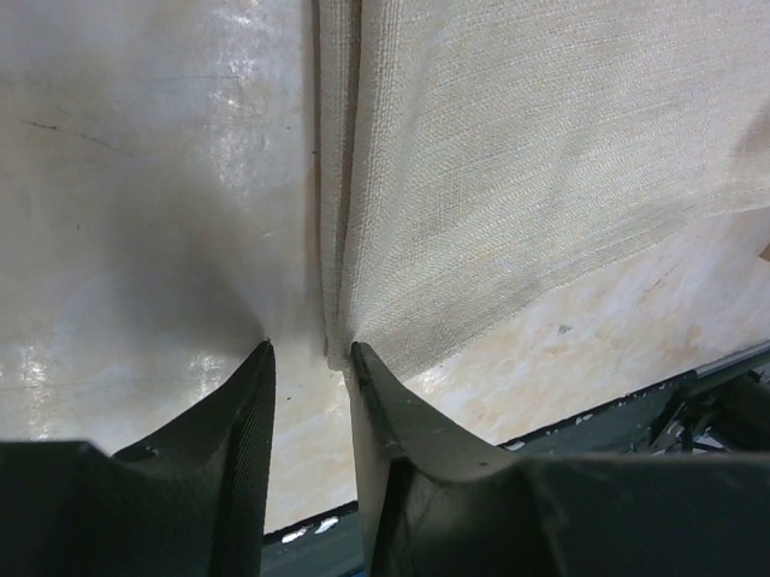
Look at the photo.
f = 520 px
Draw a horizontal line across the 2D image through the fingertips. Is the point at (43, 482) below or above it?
The point at (43, 482) appears below the fingertips in the 2D image.
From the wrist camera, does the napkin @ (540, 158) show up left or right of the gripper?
Should be right.
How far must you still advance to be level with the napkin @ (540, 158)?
About 5.4 centimeters, forward only.
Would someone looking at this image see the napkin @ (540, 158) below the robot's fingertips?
No.
